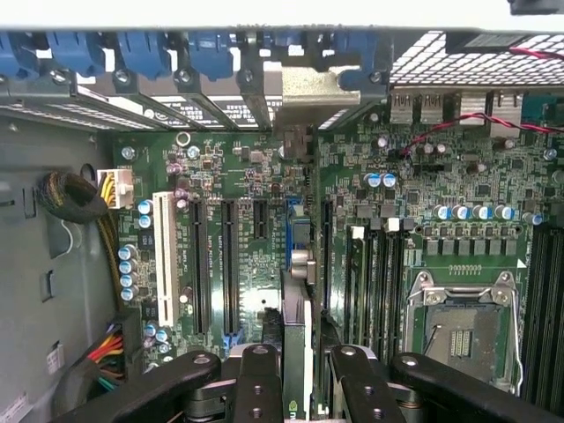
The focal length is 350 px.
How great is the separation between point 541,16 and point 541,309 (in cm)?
22.9

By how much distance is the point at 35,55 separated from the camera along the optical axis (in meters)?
0.105

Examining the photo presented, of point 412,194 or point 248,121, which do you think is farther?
point 412,194

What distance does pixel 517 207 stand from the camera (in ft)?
0.740

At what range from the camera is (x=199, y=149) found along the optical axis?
0.722 feet

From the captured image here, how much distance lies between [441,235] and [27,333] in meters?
0.237

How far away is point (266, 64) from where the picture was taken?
4.30 inches

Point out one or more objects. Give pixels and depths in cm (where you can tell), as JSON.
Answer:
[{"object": "empty CPU socket", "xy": [459, 322], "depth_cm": 23.4}, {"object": "gpu", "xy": [299, 308]}, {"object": "blue slot clips", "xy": [140, 54], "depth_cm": 9.8}]

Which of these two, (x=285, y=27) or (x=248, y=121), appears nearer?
(x=285, y=27)

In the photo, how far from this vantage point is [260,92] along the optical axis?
4.45 inches

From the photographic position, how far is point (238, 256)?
22.9cm

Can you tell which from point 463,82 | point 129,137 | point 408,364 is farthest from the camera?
point 129,137

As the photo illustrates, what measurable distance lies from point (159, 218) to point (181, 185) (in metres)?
0.026

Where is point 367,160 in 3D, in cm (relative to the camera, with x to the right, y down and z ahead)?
(5.5, -3.5, 22.2)

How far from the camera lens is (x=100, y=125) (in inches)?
7.51

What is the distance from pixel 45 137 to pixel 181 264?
105 mm

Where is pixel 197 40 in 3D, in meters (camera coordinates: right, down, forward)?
(-0.023, -0.049, 0.096)

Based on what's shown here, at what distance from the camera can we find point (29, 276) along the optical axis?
15.9 centimetres
